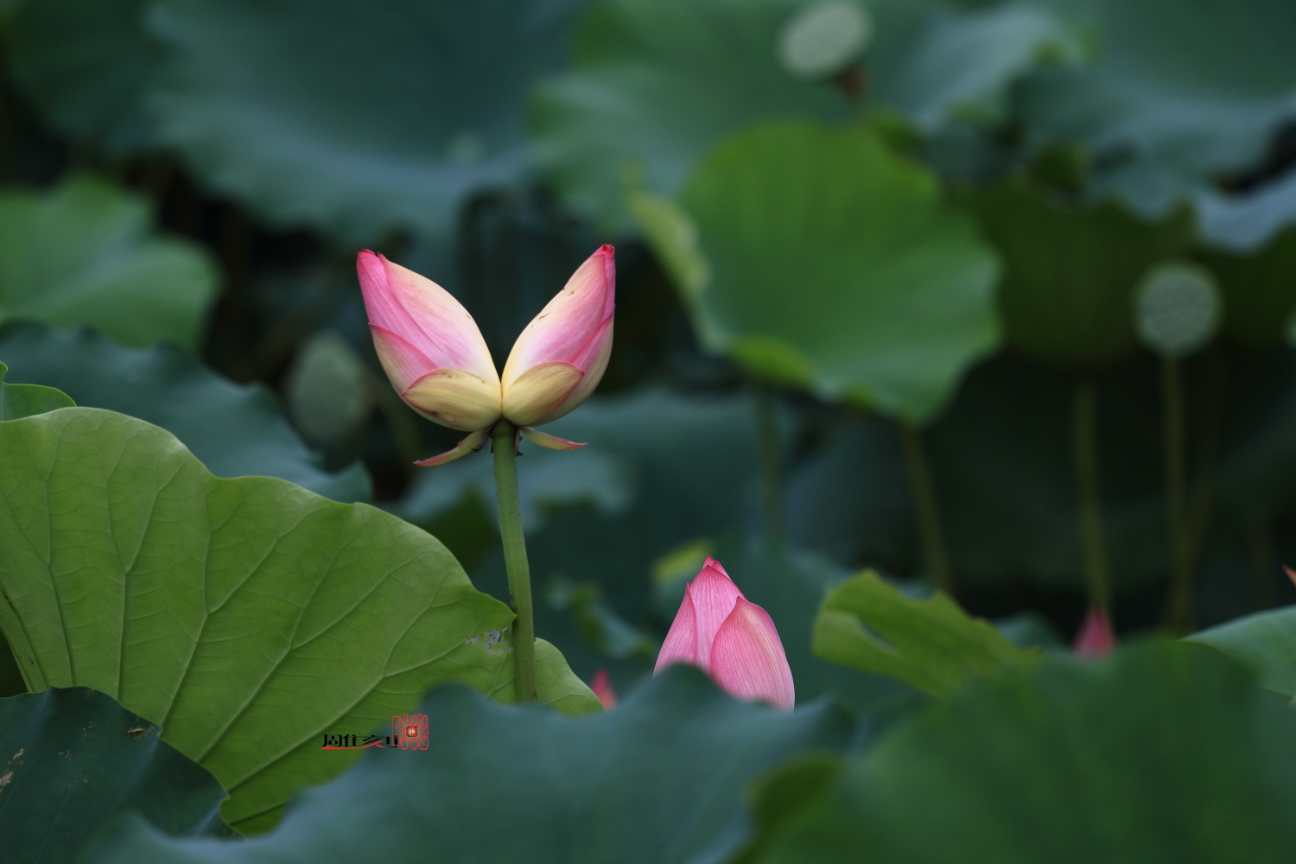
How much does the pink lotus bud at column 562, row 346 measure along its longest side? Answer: 10.7 centimetres
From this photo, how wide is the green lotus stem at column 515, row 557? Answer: 1.1 centimetres
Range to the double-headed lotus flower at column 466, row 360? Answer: 97.4 centimetres
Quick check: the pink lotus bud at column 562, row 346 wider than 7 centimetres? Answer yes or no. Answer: no
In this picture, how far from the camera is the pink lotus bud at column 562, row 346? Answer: 97.8 centimetres
